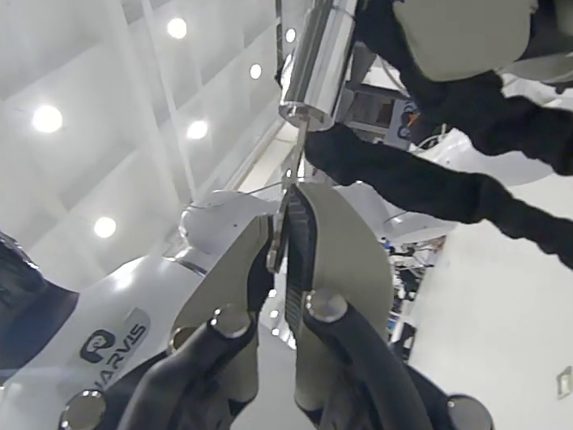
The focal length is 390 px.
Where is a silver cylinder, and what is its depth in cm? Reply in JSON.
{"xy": [318, 42], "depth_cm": 11.7}
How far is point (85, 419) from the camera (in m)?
0.07
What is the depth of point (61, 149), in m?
3.32
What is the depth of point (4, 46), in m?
2.69
